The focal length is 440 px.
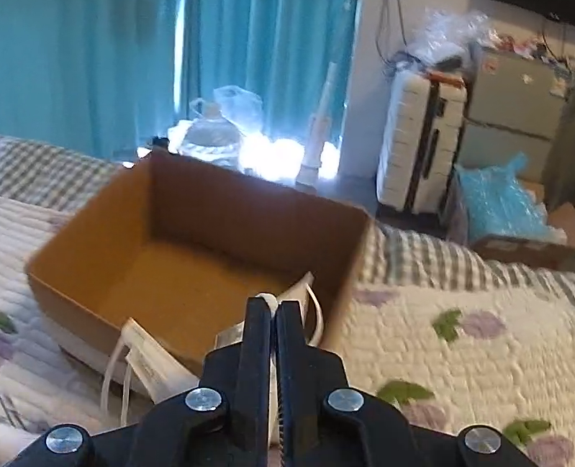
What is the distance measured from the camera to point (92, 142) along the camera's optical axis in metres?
1.693

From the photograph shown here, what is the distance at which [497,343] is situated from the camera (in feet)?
1.219

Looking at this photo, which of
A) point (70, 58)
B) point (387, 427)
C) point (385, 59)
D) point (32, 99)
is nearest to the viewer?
point (387, 427)

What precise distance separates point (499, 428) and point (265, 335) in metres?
0.305

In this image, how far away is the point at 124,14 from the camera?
1634mm

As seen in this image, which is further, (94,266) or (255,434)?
(94,266)

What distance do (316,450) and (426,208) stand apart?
6.164 ft

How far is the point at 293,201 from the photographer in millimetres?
393

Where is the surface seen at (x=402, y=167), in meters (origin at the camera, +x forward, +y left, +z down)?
(1.781, -0.477, -0.268)

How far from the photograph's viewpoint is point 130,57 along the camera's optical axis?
1.777m

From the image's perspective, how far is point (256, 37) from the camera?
6.820ft

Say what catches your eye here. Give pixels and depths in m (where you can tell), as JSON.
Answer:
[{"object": "mask", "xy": [157, 368]}, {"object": "box", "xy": [200, 260], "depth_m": 0.453}]

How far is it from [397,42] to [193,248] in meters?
1.793

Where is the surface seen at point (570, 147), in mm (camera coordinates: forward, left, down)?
(1688, -1285, -361)

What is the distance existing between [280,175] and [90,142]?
0.928m

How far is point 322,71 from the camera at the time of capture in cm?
212.0

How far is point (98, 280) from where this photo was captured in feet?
1.254

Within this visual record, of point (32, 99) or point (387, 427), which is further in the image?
point (32, 99)
